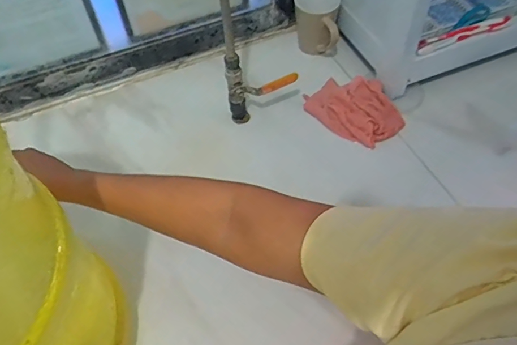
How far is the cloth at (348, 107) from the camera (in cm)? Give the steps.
Edges: (328, 79), (374, 147)
Physical size ≈ 14.2 cm
Apparent size = √((374 − 328)² + (147 − 79)²) = 82 px
Focal length ≈ 440 px
Depth = focal length × physical size ÷ apparent size = 440 × 14.2 ÷ 82 = 76.2 cm
